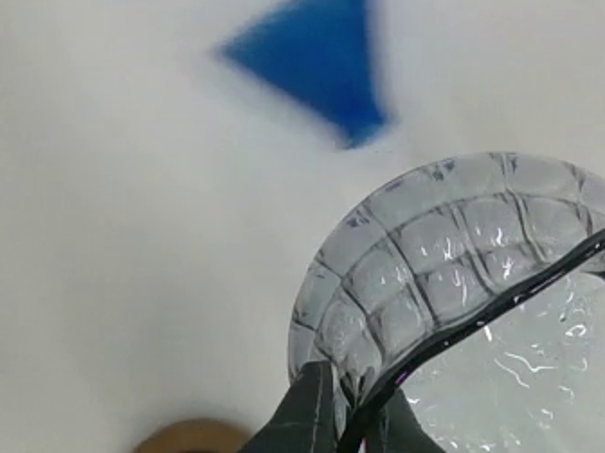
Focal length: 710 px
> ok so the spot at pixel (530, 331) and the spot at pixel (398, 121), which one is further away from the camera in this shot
spot at pixel (398, 121)
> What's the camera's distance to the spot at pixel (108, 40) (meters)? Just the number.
0.410
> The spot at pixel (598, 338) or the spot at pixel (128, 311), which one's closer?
spot at pixel (598, 338)
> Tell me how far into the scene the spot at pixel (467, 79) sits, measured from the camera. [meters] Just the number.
0.393
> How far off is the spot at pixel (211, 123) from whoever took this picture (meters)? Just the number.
0.401
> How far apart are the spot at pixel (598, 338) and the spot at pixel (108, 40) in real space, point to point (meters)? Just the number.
0.328
